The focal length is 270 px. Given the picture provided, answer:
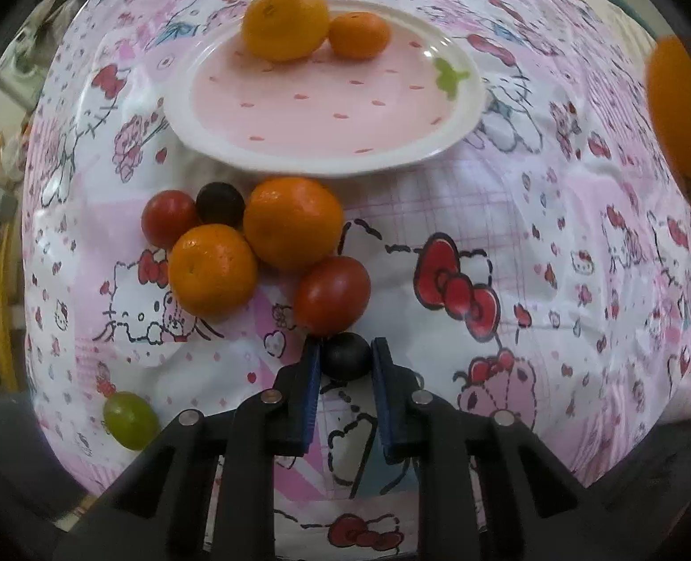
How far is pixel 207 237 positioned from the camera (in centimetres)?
10.3

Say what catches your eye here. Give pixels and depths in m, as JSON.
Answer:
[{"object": "red tomato", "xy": [333, 294], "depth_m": 0.109}, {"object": "dark grape", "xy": [220, 204], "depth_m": 0.115}, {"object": "green grape", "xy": [131, 419], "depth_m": 0.086}, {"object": "black grape", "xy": [345, 355], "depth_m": 0.110}, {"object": "pink plate", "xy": [325, 111], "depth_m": 0.139}]

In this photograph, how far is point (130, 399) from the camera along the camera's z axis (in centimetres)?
9.3

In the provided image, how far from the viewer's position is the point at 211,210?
0.114 meters

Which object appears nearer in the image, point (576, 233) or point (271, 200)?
point (271, 200)

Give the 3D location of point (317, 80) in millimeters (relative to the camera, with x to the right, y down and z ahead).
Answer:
(-18, -130, 143)

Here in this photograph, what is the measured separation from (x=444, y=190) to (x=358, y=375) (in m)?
0.100

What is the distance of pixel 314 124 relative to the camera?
0.137m

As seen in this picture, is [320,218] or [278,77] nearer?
[320,218]

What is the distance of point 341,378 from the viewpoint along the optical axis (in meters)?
0.111

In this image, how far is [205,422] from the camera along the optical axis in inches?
2.68

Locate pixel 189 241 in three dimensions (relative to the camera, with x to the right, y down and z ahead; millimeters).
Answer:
(-66, -16, 102)

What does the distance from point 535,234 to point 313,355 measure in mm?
136

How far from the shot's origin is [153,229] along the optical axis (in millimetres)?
105

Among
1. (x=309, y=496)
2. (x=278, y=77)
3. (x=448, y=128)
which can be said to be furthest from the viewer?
(x=278, y=77)

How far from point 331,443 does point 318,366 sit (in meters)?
0.039

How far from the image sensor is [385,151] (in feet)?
0.390

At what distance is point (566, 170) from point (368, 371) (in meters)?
0.200
